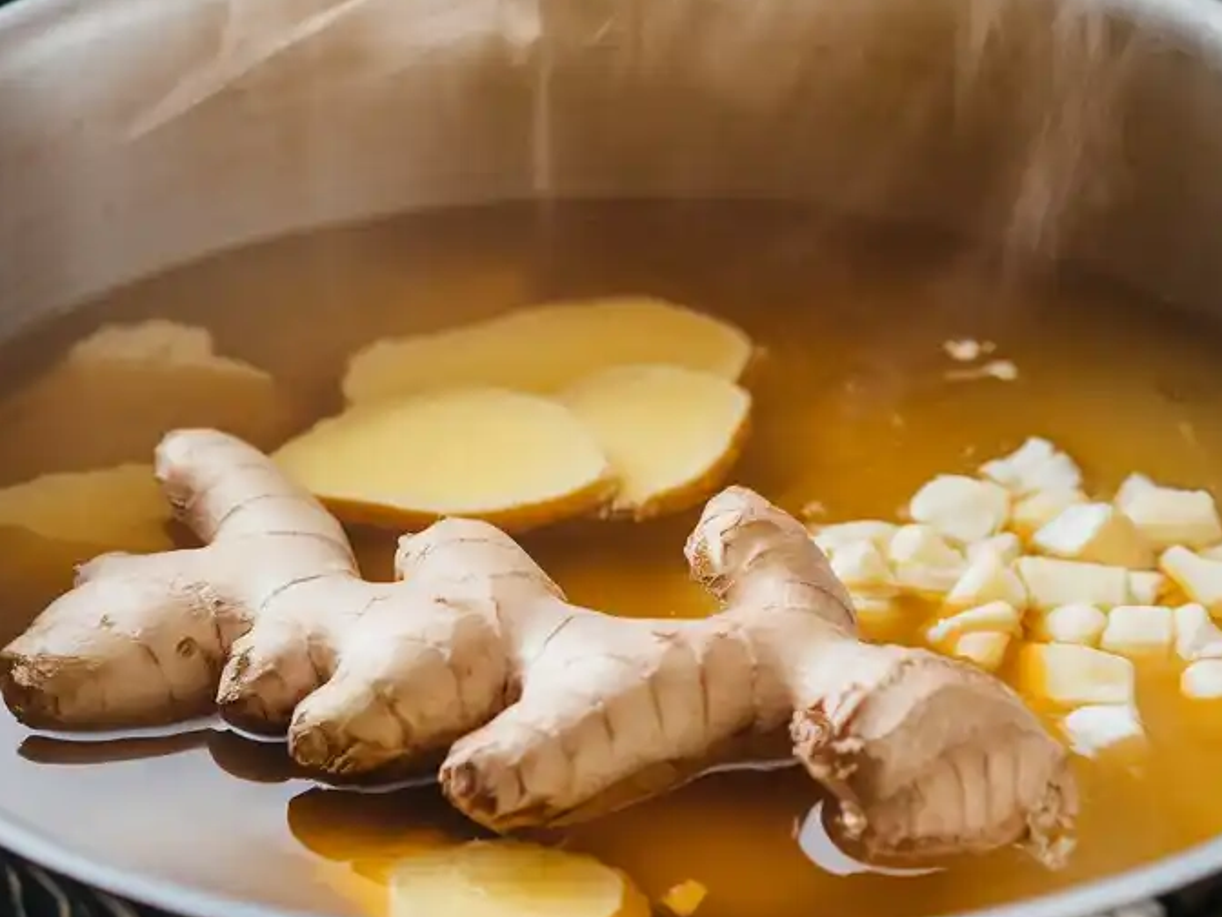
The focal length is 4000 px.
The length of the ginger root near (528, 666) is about 13.2 centimetres.
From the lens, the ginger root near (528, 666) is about 51.9 centimetres away.
